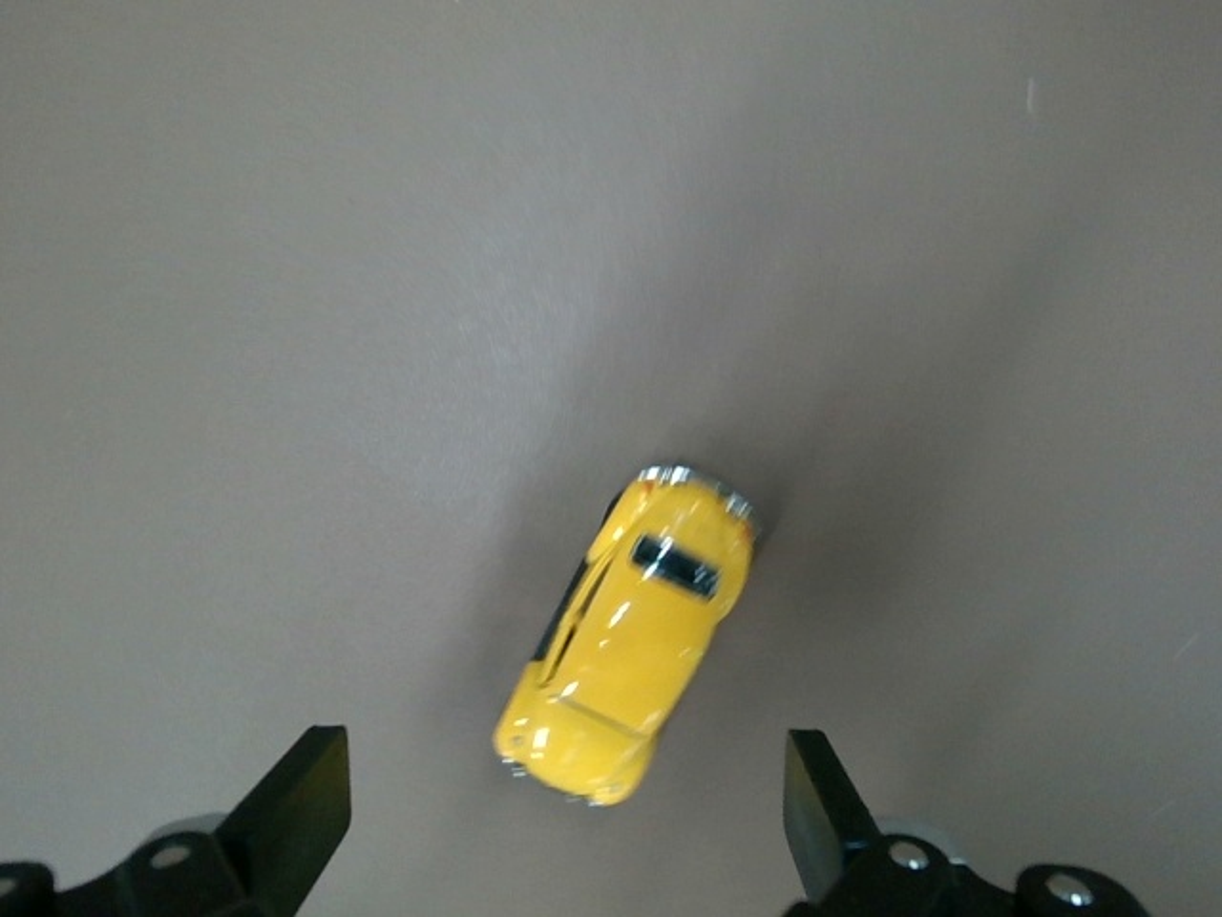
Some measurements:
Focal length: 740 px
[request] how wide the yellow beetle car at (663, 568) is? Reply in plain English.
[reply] To grasp the yellow beetle car at (663, 568), the gripper must open about 0.044 m.
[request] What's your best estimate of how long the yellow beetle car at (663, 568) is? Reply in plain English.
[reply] The estimated length of the yellow beetle car at (663, 568) is 0.105 m.
